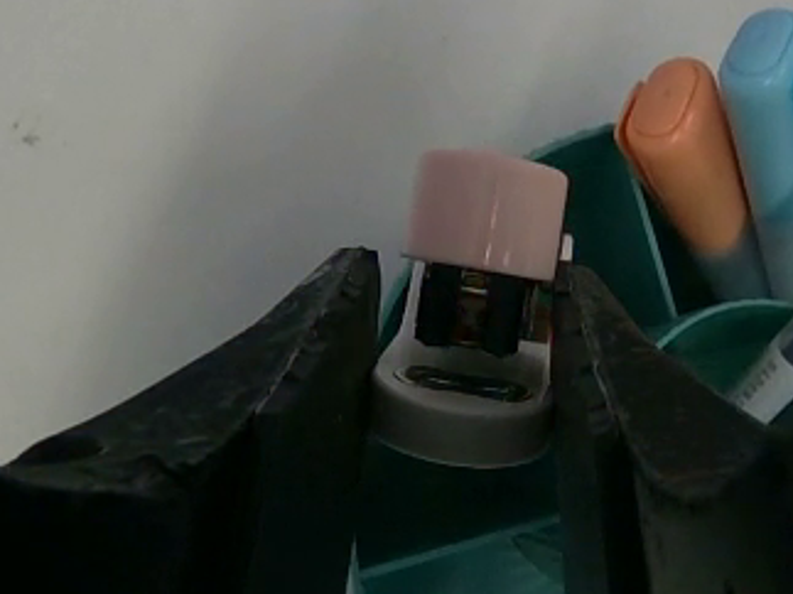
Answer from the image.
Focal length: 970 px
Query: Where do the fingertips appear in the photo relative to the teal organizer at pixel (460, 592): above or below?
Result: above
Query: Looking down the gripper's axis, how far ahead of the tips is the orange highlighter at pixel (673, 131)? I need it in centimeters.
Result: approx. 4.0 centimeters
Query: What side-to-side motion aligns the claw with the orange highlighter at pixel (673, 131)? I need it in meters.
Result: 0.038 meters right
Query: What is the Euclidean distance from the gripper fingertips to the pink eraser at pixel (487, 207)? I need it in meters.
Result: approx. 0.020 meters
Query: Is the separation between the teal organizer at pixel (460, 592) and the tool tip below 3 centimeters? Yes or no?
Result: no
